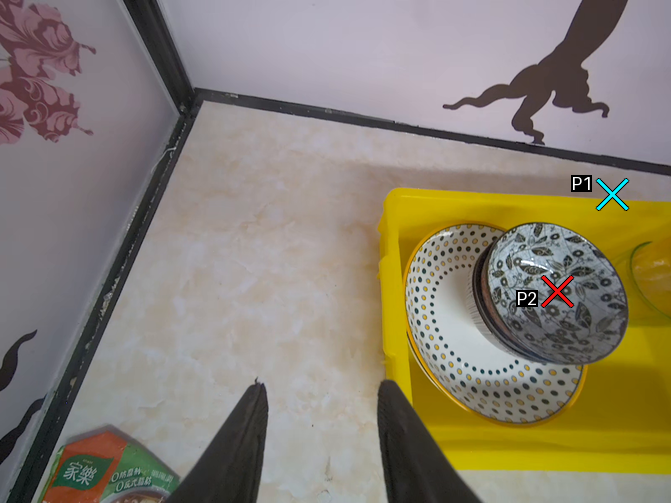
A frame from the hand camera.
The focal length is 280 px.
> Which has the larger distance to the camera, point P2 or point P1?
point P1
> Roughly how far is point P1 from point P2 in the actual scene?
about 30.1 centimeters
